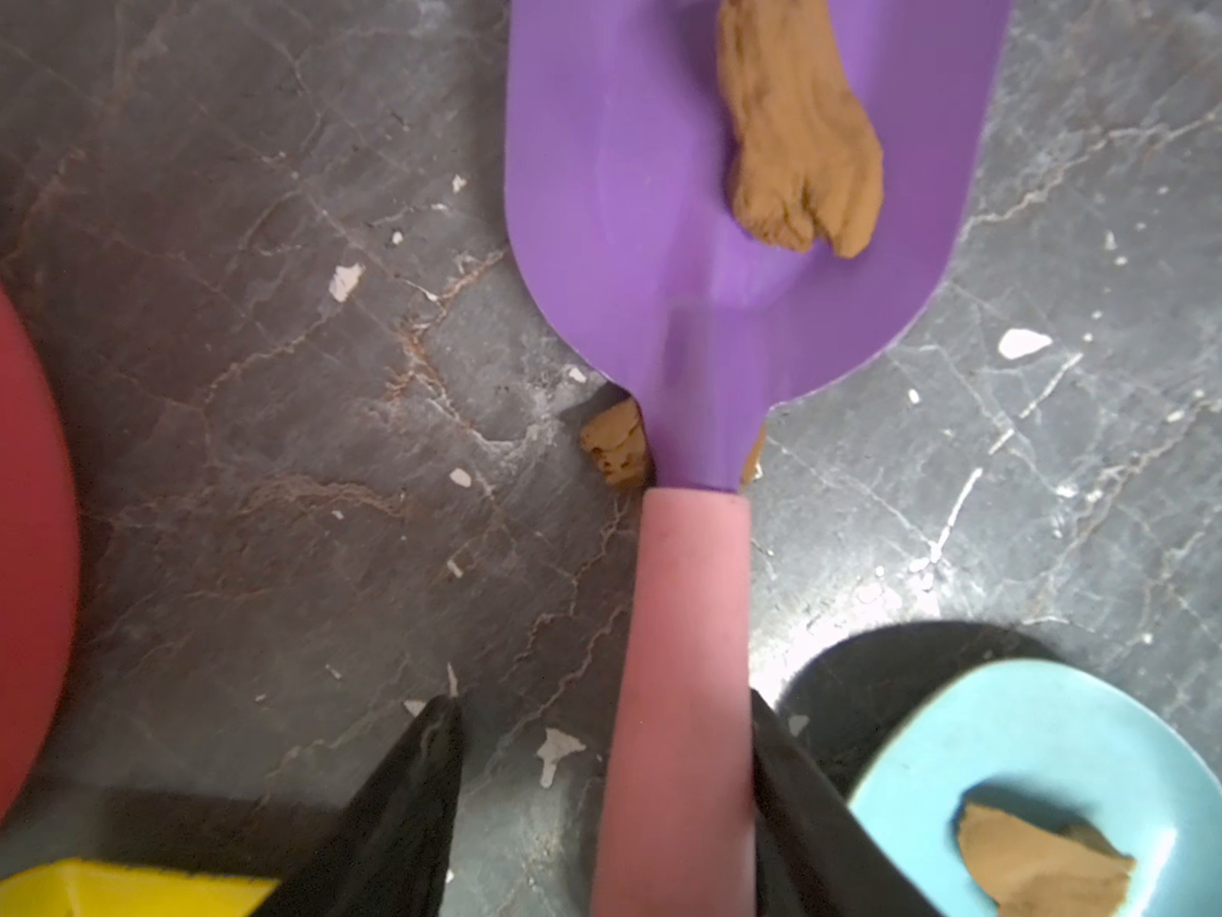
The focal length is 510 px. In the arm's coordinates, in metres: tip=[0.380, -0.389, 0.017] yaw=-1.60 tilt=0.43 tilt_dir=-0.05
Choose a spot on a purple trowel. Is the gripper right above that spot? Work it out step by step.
Purple trowel: pixel (718, 322)
Going straight down, the gripper lands at: (592, 728)
Offset right in the image ≈ 0.022 m
Offset up in the image ≈ 0.070 m
Image right, in the arm's axes = (cos(yaw), sin(yaw)) = (cos(-1.60), sin(-1.60)) = (-0.029, -1.000)
Image up, in the arm's axes = (-sin(yaw), cos(yaw)) = (1.000, -0.029)
Move = offset right · image right + offset up · image up = 0.022 · (-0.029, -1.000) + 0.070 · (1.000, -0.029) = (0.069, -0.024) m
Goal = tip + move = (0.380, -0.389) + (0.069, -0.024) = (0.449, -0.413) m
Distance to move = √(0.069² + (-0.024)²) = 0.073 m
Lined up (within 0.02 m)? 0.073 ≥ 0.02, so no
